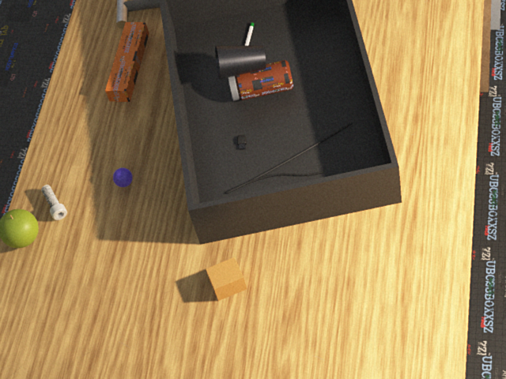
Which is closer to the camera if you compare the surface at (300, 353) and the surface at (363, 88)?
=> From the camera's viewpoint, the closer of the surface at (300, 353) and the surface at (363, 88) is the surface at (300, 353).
Estimate depth: the cup at (239, 60). (in m)
=> In this image, the depth of the cup at (239, 60) is roughly 2.30 m.
How far is the bolt at (54, 204) from where the picture was taken? (in m)
=> The range from the camera to the bolt at (54, 204) is 2.28 m.
Quick one: depth of the block at (226, 279)? (in m)
=> In camera coordinates, the block at (226, 279) has a depth of 2.09 m.
What's the distance from my viewpoint to the jar at (262, 81)? (in m)
=> Judging by eye, the jar at (262, 81) is 2.34 m from the camera.
Between the surface at (243, 0) and the surface at (443, 279), what's closest to the camera?
=> Depth-wise, of the surface at (243, 0) and the surface at (443, 279), the nearer is the surface at (443, 279).
How far back from the lens is the surface at (260, 63)? (in m)
=> The range from the camera to the surface at (260, 63) is 2.31 m.
In this picture, how far from the camera is the surface at (58, 333)? (in m)
=> The range from the camera to the surface at (58, 333) is 2.13 m.
